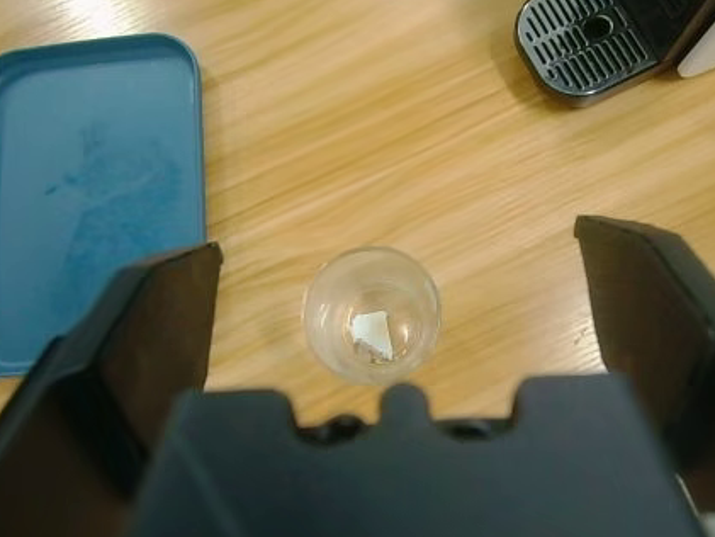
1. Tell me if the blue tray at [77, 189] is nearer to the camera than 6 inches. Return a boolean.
False
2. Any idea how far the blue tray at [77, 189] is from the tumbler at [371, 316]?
9.1 inches.
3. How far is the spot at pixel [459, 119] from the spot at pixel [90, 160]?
10.6 inches.
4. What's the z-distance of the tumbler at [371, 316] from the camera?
13.3 inches.
